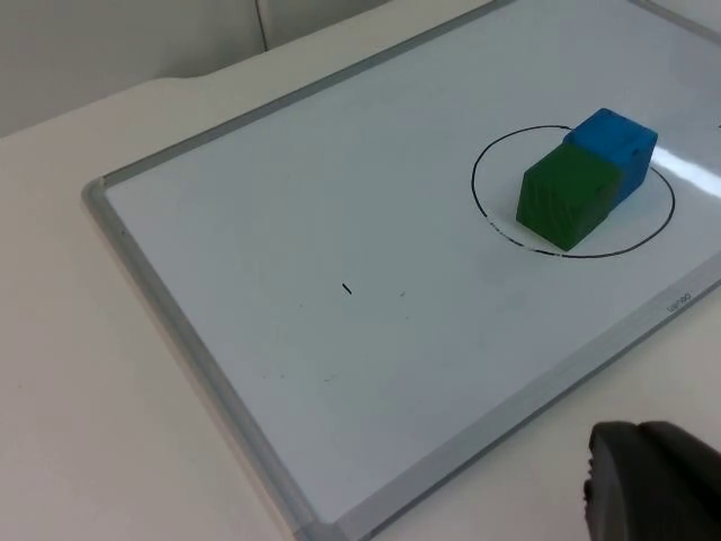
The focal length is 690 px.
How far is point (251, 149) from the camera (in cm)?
62.0
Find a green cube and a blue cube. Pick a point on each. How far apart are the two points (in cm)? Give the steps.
Green cube: pixel (569, 191), depth ~ 48.2 cm
Blue cube: pixel (614, 138), depth ~ 51.2 cm
Gap in the image plane ~ 5.9 cm
Depth gap = 51.2 - 48.2 = 3.0 cm
Total distance = sqrt(gap in the image plane**2 + depth gap**2) = sqrt(5.9**2 + 3.0**2) = 6.6 cm
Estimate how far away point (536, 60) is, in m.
0.678
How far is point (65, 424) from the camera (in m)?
0.447
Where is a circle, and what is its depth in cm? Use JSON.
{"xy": [644, 214], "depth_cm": 53.2}
